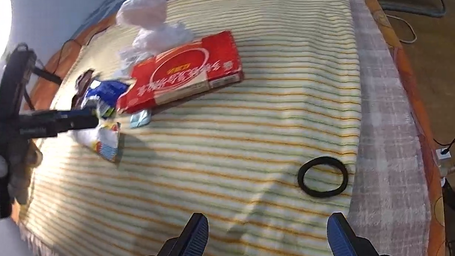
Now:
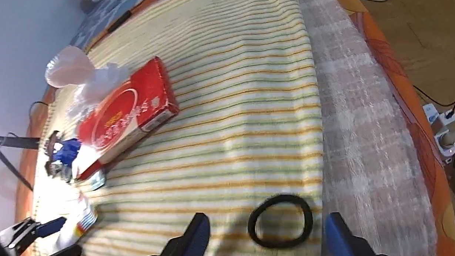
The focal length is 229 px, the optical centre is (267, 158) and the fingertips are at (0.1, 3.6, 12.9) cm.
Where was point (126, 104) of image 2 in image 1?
[195, 60]
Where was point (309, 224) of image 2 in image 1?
[344, 182]
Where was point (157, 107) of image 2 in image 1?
[229, 69]
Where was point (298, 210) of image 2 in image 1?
[335, 172]
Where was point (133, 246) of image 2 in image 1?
[171, 182]
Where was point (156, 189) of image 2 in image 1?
[209, 136]
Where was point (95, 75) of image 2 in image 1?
[164, 27]
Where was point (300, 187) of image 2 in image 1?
[339, 156]
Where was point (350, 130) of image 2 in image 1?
[379, 127]
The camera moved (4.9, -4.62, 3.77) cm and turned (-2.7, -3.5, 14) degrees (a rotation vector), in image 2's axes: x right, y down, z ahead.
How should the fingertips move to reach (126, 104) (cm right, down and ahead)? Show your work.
Match in image 1: (195, 60)
Lens distortion: too large to triangulate
Depth by eye ≈ 19.3 cm
Right of the camera ≈ -14.1 cm
Down from the camera ≈ -5.4 cm
Offset = (right, down, depth) - fingertips = (-14.1, -5.4, 19.3) - (0.1, 3.6, 12.9) = (-14.2, -9.0, 6.4) cm
Would the fingertips close on that exact spot? no
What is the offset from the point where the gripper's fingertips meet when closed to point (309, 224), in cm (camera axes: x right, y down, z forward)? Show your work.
Match in image 1: (344, 182)
Lens distortion: small
Without the rotation = (344, 182) rotated by (2.7, 3.5, -14) degrees = (362, 150)
Disparity in y = 150 - 224 = -74 px
Pixels from centre = 150 - 158 = -8 px
Depth = (focal length · move down - pixels from centre · move ahead) / disparity = (229 · (-4.62) - (-8) · 3.77) / (-74) = (-1057.98 - (-30.16)) / (-74) = -1027.82 / (-74) = 13.9 cm
Right of the camera ≈ 2.7 cm
Down from the camera ≈ 4.2 cm
Offset = (right, down, depth) - fingertips = (2.7, 4.2, 13.9) - (0.1, 3.6, 12.9) = (2.6, 0.6, 1.0) cm
Would the fingertips close on that exact spot? maybe
